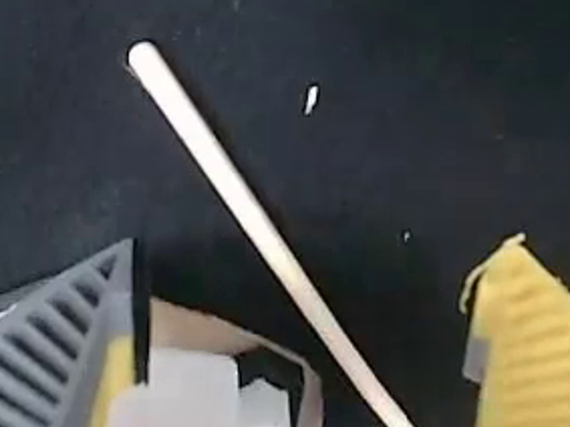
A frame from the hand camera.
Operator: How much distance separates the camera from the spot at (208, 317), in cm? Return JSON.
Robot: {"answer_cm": 23.2}
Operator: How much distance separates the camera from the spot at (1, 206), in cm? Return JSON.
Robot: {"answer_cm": 20.7}
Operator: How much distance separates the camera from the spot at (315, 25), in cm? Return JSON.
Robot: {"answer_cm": 18.8}
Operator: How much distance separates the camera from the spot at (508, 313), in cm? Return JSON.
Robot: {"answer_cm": 11.7}
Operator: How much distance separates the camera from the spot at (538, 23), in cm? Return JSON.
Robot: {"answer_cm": 19.1}
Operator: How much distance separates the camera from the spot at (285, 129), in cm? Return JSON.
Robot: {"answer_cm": 20.2}
